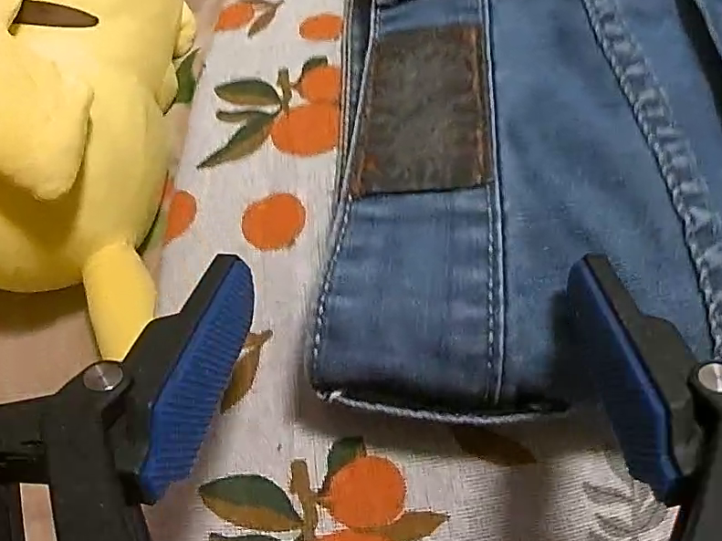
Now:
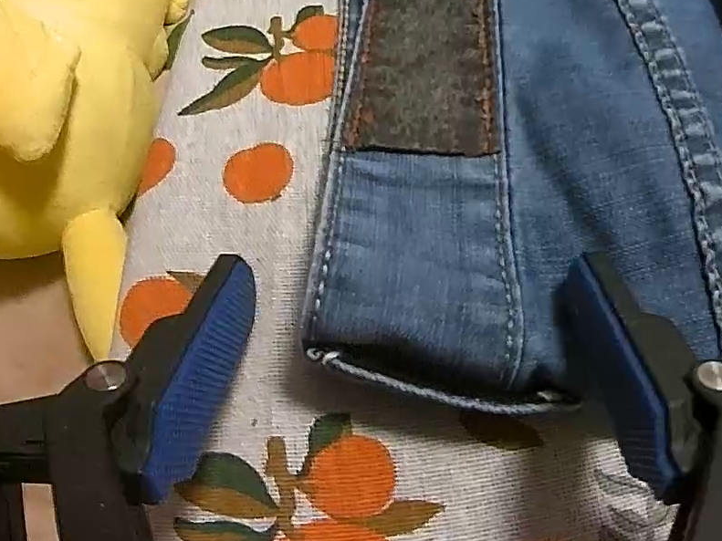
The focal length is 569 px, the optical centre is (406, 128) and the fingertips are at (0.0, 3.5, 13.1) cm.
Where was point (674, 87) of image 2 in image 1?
[658, 125]
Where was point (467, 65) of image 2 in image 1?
[462, 108]
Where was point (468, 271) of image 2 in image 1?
[452, 302]
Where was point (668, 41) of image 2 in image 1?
[651, 82]
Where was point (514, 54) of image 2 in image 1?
[505, 95]
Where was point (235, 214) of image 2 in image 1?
[254, 261]
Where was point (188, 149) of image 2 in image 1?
[207, 200]
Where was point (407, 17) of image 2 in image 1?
[406, 67]
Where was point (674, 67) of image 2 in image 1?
[657, 107]
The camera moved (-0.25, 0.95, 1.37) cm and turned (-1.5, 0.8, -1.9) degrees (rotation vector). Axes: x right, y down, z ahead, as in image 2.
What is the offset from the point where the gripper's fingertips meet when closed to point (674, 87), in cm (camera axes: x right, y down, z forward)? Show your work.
Match in image 1: (658, 125)
Lens distortion: too large to triangulate
Depth by eye ≈ 13.8 cm
Right of the camera ≈ 7.1 cm
Down from the camera ≈ -1.1 cm
Offset = (right, down, depth) - fingertips = (7.1, -1.1, 13.8) - (0.0, 3.5, 13.1) = (7.1, -4.6, 0.7) cm
Between the fingers? no
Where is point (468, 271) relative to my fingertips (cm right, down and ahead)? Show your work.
Match in image 1: (452, 302)
Lens distortion: too large to triangulate
Depth by eye ≈ 11.2 cm
Right of the camera = (x - centre x) * depth / focal length = (468 - 406) * 11.2 / 569 = 1.2 cm
Down from the camera = (y - centre y) * depth / focal length = (271 - 128) * 11.2 / 569 = 2.8 cm
Offset = (right, down, depth) - fingertips = (1.2, 2.8, 11.2) - (0.0, 3.5, 13.1) = (1.2, -0.7, -1.9) cm
Between the fingers? maybe
